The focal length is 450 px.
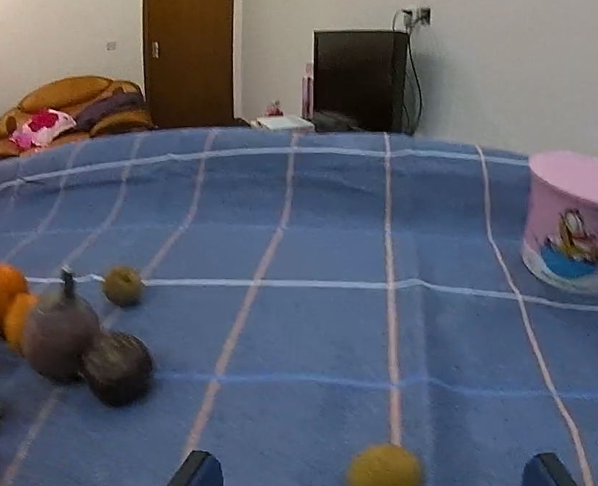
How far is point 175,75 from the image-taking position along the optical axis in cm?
410.9

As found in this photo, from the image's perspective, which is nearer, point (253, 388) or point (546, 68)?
point (253, 388)

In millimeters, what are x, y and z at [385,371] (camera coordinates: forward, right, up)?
(212, 43, -63)

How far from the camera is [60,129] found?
3070 millimetres

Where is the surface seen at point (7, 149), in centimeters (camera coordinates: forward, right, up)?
(292.9, -229.2, 84.6)

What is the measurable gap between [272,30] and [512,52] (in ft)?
8.292

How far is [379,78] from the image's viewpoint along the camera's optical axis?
1.639 metres

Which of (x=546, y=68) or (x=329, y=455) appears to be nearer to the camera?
(x=329, y=455)

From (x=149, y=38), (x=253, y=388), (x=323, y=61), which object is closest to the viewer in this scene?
(x=253, y=388)

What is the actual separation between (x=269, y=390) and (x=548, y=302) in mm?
201

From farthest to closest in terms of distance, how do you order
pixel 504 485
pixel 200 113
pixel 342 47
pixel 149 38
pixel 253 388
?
1. pixel 200 113
2. pixel 149 38
3. pixel 342 47
4. pixel 253 388
5. pixel 504 485

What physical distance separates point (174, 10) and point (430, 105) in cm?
333.4

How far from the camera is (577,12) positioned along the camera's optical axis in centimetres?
88.9

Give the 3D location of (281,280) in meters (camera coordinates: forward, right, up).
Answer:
(0.302, -0.012, -0.025)

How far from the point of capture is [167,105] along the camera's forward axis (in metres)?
4.200

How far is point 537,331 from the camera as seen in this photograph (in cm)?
24.4

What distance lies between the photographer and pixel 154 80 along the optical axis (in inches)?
159.22

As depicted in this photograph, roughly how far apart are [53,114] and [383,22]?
2670mm

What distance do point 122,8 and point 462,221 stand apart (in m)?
4.371

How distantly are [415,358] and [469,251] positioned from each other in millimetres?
151

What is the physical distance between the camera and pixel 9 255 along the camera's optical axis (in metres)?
0.378

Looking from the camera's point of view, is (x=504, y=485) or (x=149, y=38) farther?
(x=149, y=38)

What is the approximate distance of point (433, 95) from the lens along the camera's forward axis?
155.5 cm
